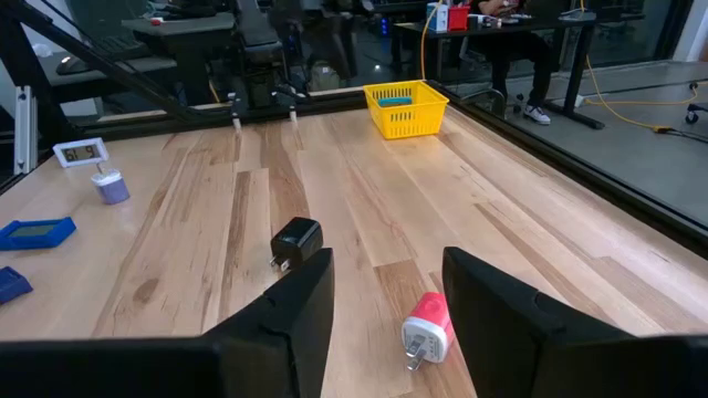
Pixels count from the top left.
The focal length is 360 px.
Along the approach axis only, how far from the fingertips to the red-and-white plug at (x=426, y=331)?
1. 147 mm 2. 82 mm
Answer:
2. 82 mm
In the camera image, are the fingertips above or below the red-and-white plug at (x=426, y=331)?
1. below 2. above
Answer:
2. above
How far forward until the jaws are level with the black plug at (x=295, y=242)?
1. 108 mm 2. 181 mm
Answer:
2. 181 mm
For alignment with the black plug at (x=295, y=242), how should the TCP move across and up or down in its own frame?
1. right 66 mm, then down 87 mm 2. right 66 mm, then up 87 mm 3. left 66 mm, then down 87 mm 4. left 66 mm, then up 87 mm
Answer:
3. left 66 mm, then down 87 mm
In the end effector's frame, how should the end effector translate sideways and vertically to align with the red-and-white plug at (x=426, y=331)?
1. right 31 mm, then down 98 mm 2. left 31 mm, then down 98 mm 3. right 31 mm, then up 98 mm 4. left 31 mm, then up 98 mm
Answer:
1. right 31 mm, then down 98 mm
